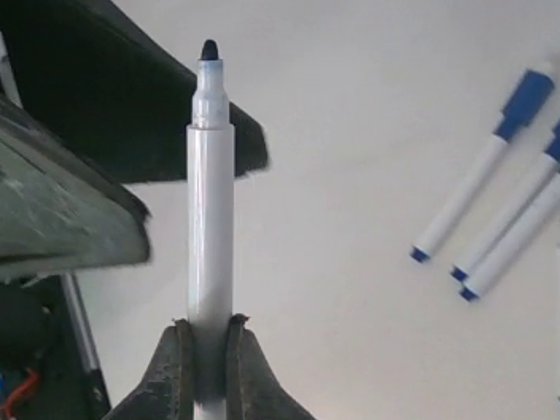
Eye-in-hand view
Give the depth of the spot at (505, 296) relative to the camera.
330 millimeters.

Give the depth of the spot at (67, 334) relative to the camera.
483 millimeters.

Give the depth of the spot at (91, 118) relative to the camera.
201 millimeters.

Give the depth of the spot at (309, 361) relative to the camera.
376 millimeters.

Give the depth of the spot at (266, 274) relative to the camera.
412 millimeters.

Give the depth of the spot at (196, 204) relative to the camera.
134 millimeters.

